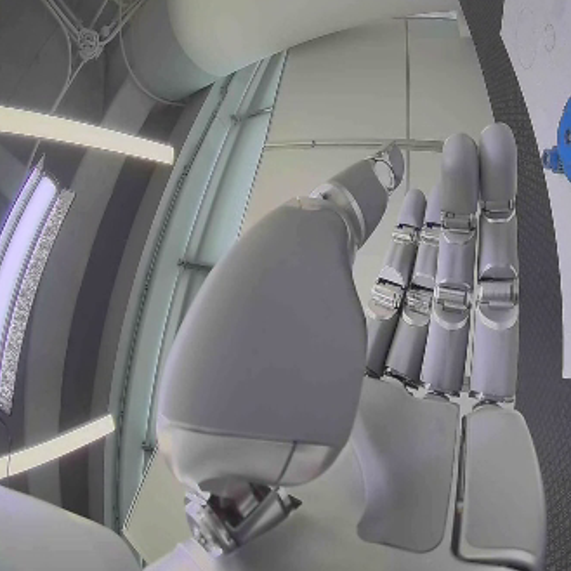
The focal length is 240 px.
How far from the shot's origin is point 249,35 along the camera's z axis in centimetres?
117.5

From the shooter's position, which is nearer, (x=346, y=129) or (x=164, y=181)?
(x=346, y=129)

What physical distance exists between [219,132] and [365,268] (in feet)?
6.041

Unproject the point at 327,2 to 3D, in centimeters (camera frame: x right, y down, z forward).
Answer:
(16.0, -120.8, 88.0)

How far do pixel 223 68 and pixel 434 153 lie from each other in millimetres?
1566

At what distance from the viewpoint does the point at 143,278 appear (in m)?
1.504

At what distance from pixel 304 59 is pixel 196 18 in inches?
30.52

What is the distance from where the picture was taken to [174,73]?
1.501 metres

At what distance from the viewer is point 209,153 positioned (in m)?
1.985

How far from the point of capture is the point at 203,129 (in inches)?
74.71

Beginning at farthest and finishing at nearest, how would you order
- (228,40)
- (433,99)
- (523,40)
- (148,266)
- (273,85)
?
(273,85), (148,266), (228,40), (433,99), (523,40)

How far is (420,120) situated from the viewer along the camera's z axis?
90.7 cm

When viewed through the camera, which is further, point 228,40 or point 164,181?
point 164,181

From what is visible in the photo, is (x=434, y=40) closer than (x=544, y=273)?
No

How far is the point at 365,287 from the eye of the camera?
0.899 meters

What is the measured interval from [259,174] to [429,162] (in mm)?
910

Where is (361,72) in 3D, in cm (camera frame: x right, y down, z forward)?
(41.8, -101.3, 110.8)

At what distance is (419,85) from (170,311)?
203.1 cm

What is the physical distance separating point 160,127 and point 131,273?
42.67 inches

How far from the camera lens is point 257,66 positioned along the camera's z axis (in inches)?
81.65

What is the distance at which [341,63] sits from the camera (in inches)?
46.82

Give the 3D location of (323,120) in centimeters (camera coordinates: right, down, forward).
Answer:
(19.2, -73.4, 116.9)

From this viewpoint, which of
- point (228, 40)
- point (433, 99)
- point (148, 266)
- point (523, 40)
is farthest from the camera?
point (148, 266)
